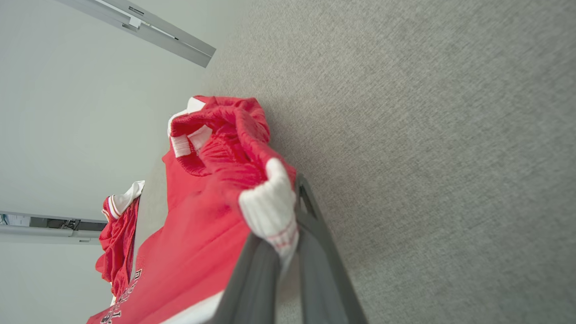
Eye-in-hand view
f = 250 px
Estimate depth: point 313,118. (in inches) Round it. 7 inches.
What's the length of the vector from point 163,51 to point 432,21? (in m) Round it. 0.76 meters.
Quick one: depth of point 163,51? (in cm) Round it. 70 centimeters.
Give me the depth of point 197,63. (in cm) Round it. 76 centimeters.
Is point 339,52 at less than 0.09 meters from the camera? No.
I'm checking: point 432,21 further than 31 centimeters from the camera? No.
